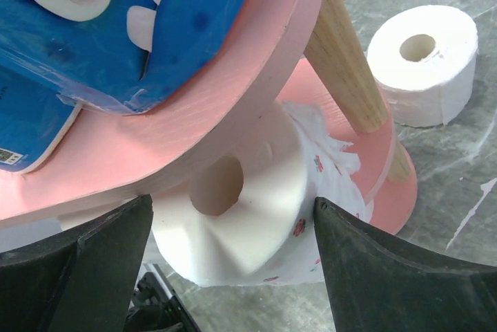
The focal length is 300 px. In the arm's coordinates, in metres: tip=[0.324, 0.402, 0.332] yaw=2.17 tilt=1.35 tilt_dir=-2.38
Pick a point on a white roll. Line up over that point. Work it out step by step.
White roll: pixel (422, 48)
Where the gripper would land: (230, 202)
Gap right in the picture ≈ 0.107 m
Gap up in the picture ≈ 0.224 m
Picture right, in the arm's axes = (cos(yaw), sin(yaw)) = (cos(2.17), sin(2.17)) = (-0.564, 0.826)
Picture up, in the arm's axes = (-sin(yaw), cos(yaw)) = (-0.826, -0.564)
Move = gap right × picture right + gap up × picture up = 0.107 × (-0.564, 0.826) + 0.224 × (-0.826, -0.564) = (-0.245, -0.038) m
Goal = tip + move = (0.324, 0.402) + (-0.245, -0.038) = (0.079, 0.364) m
Distance to move = √((-0.245)² + (-0.038)²) = 0.248 m
Already lined up (within 0.02 m)? 0.248 ≥ 0.02, so no
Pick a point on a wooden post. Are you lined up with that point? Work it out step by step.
Wooden post: pixel (335, 55)
Where the gripper would land: (230, 202)
Gap right in the picture ≈ 0.056 m
Gap up in the picture ≈ 0.079 m
Picture right, in the arm's axes = (cos(yaw), sin(yaw)) = (cos(2.17), sin(2.17)) = (-0.564, 0.826)
Picture up, in the arm's axes = (-sin(yaw), cos(yaw)) = (-0.826, -0.564)
Move = gap right × picture right + gap up × picture up = 0.056 × (-0.564, 0.826) + 0.079 × (-0.826, -0.564) = (-0.097, 0.002) m
Goal = tip + move = (0.324, 0.402) + (-0.097, 0.002) = (0.227, 0.404) m
Distance to move = √((-0.097)² + 0.002²) = 0.097 m
Lined up (within 0.02 m)? 0.097 ≥ 0.02, so no
